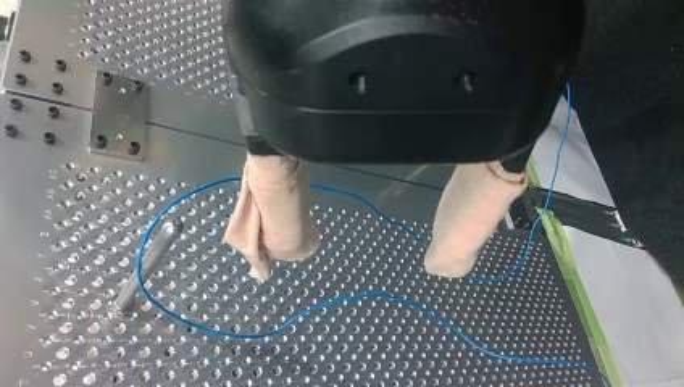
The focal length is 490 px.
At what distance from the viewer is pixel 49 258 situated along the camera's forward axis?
406 mm

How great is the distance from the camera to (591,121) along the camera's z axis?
3.935 feet

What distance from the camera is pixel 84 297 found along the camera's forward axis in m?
0.41

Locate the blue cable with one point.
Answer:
(367, 295)

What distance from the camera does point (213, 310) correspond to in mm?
466

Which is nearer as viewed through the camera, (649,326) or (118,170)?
(118,170)

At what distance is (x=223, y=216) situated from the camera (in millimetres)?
517

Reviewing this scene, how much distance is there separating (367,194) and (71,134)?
347mm

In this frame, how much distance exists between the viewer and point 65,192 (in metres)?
0.44

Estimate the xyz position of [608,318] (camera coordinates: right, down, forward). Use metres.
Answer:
(0.450, 0.189, 0.848)

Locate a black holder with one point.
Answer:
[578,213]

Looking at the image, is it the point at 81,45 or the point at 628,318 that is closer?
the point at 81,45

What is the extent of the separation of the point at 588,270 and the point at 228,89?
2.280ft

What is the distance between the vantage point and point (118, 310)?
1.358ft

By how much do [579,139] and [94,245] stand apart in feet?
3.55

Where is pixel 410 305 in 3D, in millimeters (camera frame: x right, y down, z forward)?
(77, 119, 602)

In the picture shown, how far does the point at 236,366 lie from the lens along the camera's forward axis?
0.45 meters

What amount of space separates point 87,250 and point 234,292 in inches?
5.34

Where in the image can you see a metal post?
[145, 266]

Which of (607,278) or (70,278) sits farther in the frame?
(607,278)
